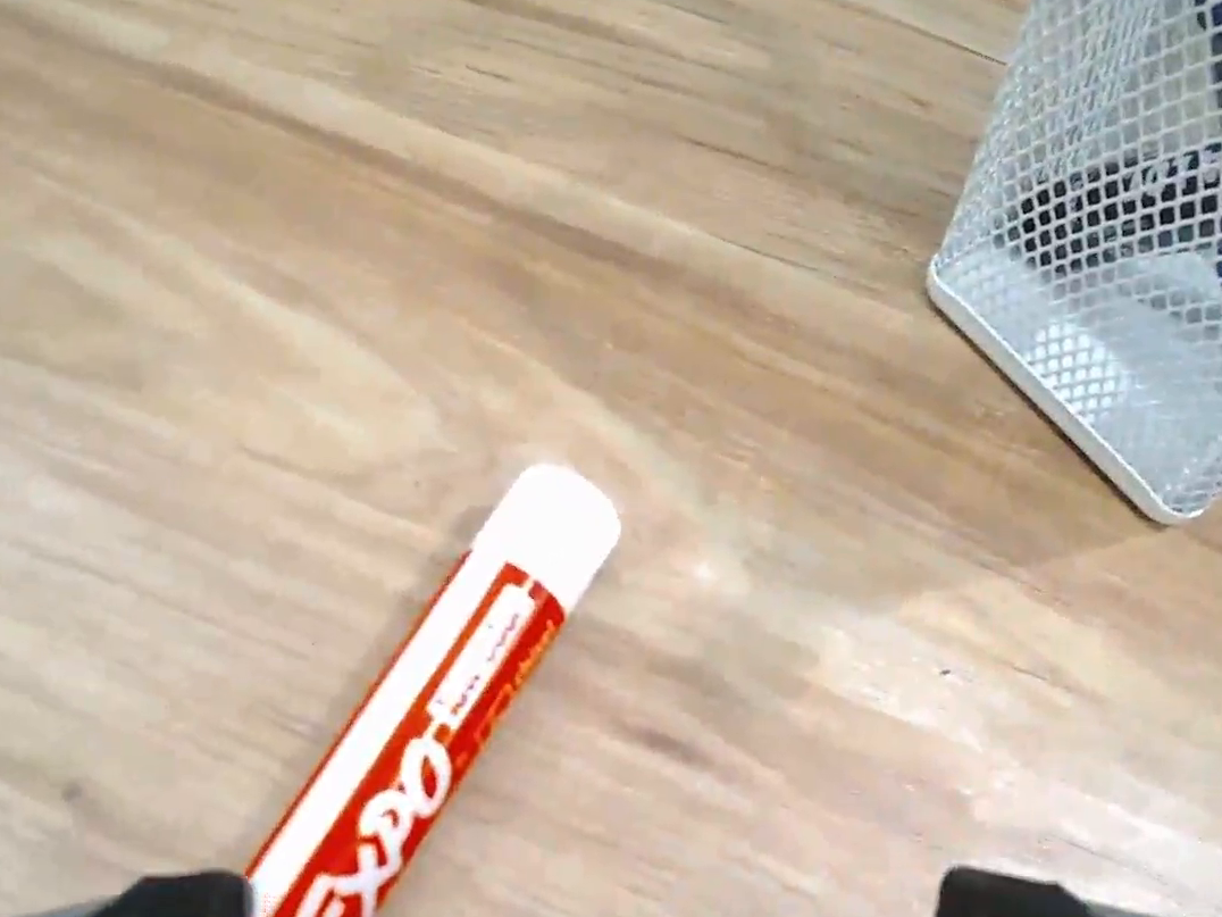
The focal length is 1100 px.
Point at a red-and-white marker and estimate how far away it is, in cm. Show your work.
Pixel: (413, 813)
Edges: (268, 840), (377, 909)
Apparent size = √((377 − 268)² + (909 − 840)²) = 129 px
Real size ≈ 1.6 cm
Depth = focal length × real size / apparent size = 1100 × 1.6 / 129 = 13.6 cm
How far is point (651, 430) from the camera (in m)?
0.190
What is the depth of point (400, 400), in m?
0.184
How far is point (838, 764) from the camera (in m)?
0.170
